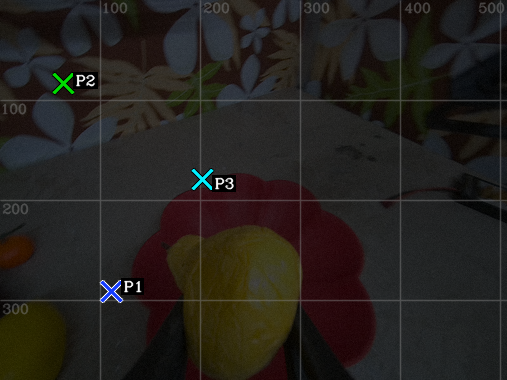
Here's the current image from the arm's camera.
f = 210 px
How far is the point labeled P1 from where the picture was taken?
The depth of the point labeled P1 is 24.9 centimetres.

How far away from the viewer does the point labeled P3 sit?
Along the camera's viewing axis, the point labeled P3 is 39.4 centimetres out.

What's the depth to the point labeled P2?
Looking through the camera, the point labeled P2 is about 39.4 centimetres away.

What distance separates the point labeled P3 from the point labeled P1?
The point labeled P3 and the point labeled P1 are 21.3 centimetres apart.

